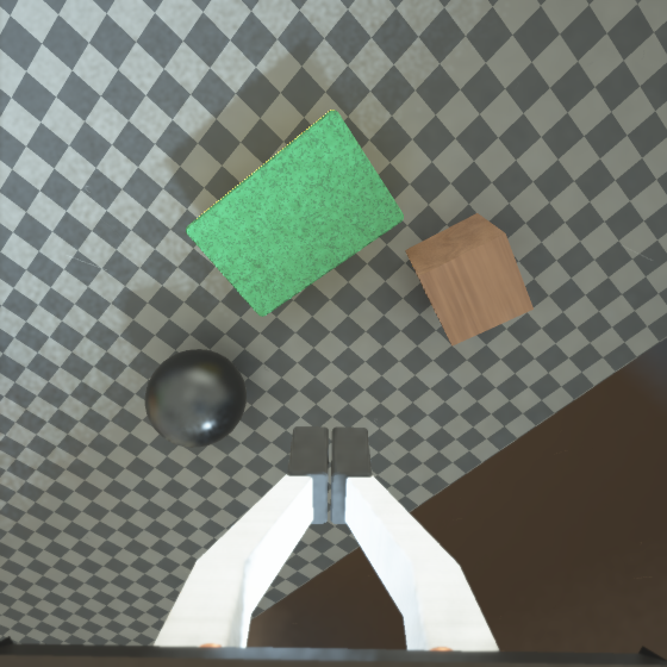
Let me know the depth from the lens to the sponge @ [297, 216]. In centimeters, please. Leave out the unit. 24.6
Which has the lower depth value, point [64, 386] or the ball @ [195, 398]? ball @ [195, 398]
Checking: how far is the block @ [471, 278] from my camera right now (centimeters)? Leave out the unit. 24.9
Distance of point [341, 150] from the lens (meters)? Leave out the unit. 0.231
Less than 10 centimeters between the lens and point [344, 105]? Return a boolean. False
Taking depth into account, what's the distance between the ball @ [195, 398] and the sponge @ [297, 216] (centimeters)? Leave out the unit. 12.6
